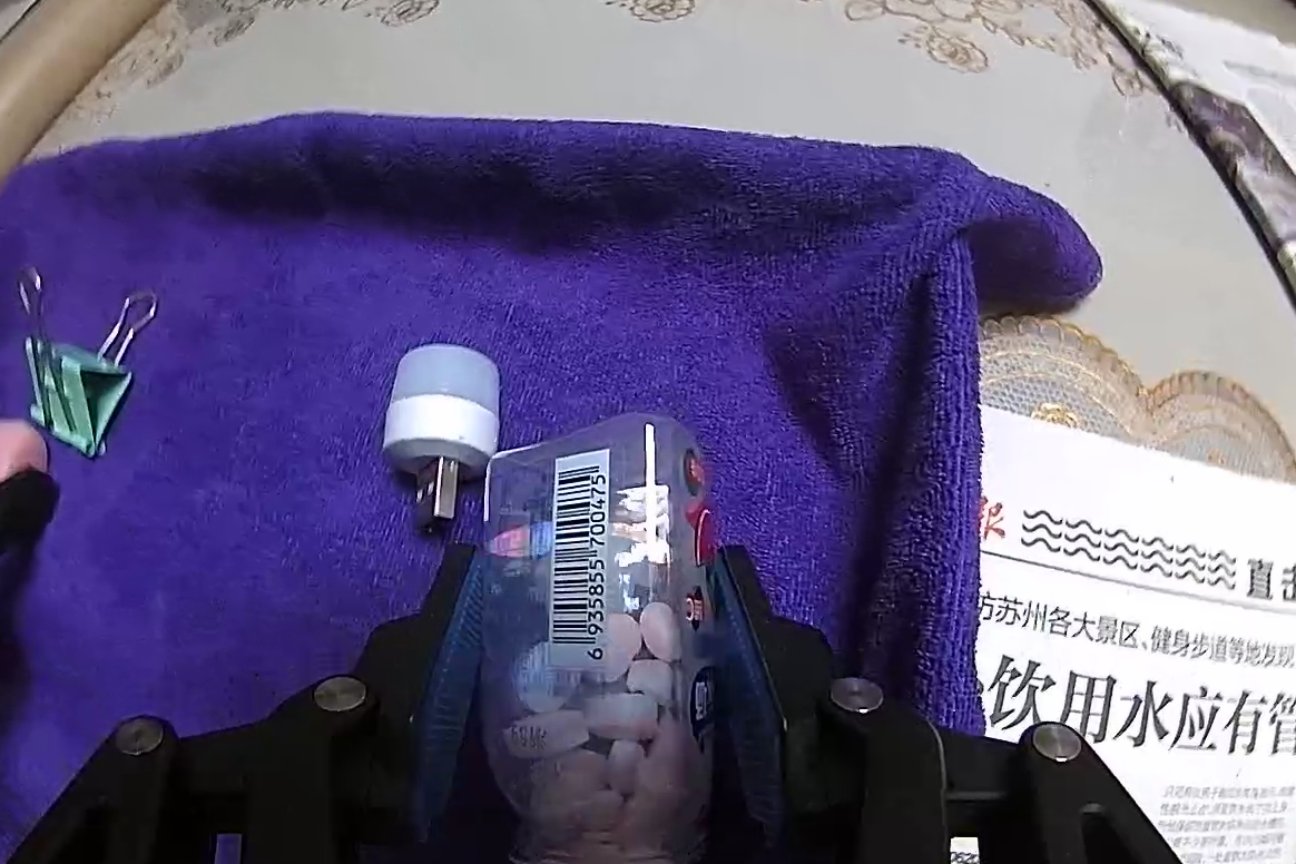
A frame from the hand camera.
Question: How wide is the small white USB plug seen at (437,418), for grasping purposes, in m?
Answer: 0.02

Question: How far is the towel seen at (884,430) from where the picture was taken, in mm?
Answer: 121

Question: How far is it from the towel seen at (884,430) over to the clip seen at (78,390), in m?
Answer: 0.20

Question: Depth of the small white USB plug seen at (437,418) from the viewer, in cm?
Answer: 13

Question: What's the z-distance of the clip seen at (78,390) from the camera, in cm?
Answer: 15

